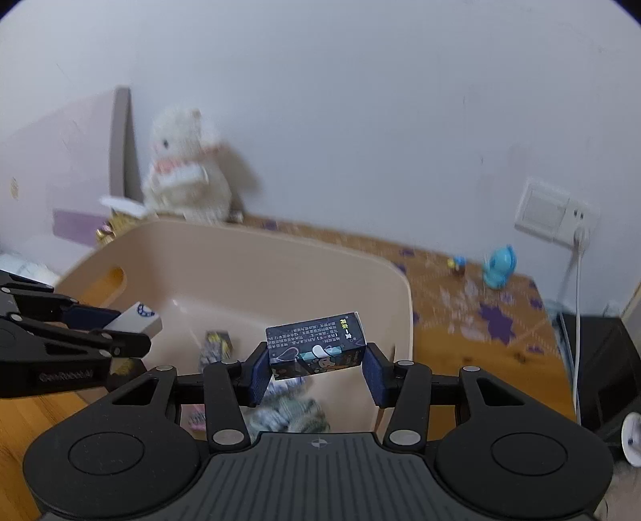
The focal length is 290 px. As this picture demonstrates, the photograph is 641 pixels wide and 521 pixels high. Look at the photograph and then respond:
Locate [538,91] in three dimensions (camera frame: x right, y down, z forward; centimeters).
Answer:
(32.8, -28.5, 28.6)

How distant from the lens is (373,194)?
478 mm

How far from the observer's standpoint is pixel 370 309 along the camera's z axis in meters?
0.272

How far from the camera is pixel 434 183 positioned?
43.5cm

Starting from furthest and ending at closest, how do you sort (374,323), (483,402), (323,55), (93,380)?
(323,55) → (374,323) → (93,380) → (483,402)

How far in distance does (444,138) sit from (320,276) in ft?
0.997

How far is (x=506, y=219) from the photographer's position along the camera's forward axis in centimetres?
42.4

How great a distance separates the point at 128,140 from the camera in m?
0.533

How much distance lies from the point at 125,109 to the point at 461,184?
68.5 cm

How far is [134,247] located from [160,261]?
0.037 meters

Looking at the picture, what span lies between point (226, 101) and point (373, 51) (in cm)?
26.3

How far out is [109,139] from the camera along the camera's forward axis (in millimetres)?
466

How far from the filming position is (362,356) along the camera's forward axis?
13.6 centimetres

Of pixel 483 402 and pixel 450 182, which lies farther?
pixel 450 182

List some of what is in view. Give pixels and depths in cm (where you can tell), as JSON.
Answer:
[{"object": "blue toy", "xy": [498, 267], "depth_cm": 40.6}, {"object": "dark blue carton", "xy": [316, 345], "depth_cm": 13.3}, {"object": "white cable", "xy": [578, 287]}]

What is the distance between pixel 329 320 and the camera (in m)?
0.143

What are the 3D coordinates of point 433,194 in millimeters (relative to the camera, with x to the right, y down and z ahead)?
(186, -141, 445)

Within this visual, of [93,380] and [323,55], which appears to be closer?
[93,380]
